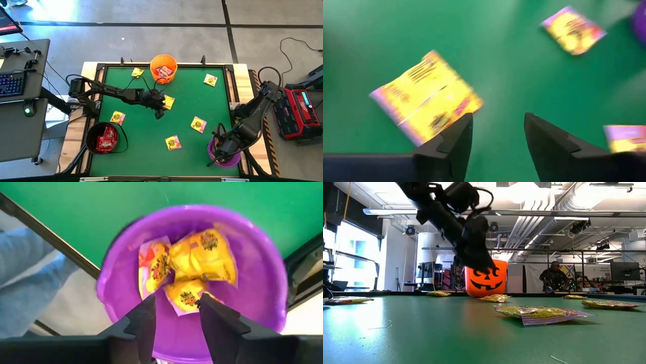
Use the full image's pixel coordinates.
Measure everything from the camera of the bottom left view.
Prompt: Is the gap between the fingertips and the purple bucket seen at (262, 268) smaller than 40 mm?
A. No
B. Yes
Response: A. No

